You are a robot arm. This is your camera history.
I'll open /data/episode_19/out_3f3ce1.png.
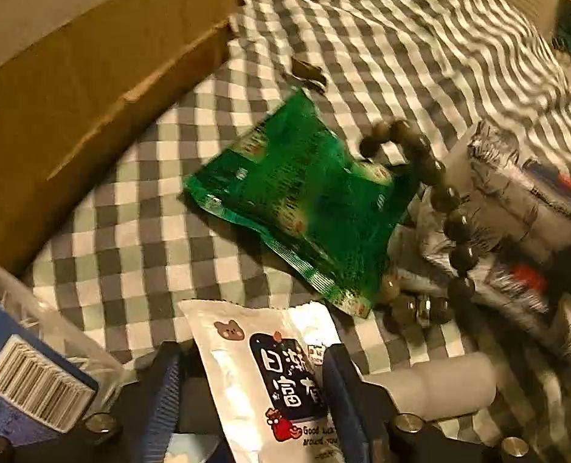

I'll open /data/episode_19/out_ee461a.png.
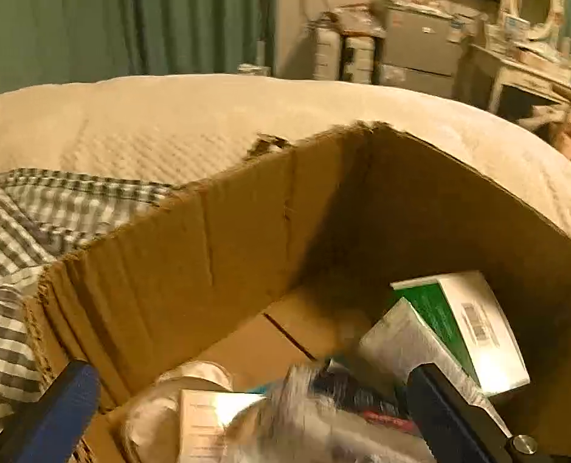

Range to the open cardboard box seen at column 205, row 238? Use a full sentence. Along the camera's viewing axis, the open cardboard box seen at column 205, row 238 is 21.7 centimetres out.
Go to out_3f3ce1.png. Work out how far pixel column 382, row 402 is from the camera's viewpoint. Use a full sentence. The distance between the lens and pixel column 382, row 402 is 8.4 centimetres.
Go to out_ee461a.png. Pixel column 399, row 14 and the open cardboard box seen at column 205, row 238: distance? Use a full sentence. Measured point to point, pixel column 399, row 14 and the open cardboard box seen at column 205, row 238 are 177.7 centimetres apart.
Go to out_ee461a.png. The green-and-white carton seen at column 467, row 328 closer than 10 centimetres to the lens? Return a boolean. false
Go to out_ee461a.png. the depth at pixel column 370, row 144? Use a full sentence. From the lens, pixel column 370, row 144 is about 28.1 centimetres away.
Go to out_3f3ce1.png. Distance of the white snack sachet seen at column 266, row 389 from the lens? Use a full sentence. The white snack sachet seen at column 266, row 389 appears at a camera distance of 9.6 centimetres.
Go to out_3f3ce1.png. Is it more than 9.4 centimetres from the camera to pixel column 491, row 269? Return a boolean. true
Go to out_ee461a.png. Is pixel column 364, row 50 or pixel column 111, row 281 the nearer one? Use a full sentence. Measured from the camera, the closer of pixel column 364, row 50 and pixel column 111, row 281 is pixel column 111, row 281.
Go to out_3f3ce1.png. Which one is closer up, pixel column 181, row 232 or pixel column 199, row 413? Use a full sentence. Checking pixel column 181, row 232 against pixel column 199, row 413, the one with less depth is pixel column 199, row 413.
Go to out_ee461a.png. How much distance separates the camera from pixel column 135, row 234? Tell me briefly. Pixel column 135, row 234 is at a depth of 17.5 centimetres.
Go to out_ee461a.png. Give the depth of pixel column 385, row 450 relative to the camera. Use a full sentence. The estimated depth of pixel column 385, row 450 from the camera is 13.8 centimetres.
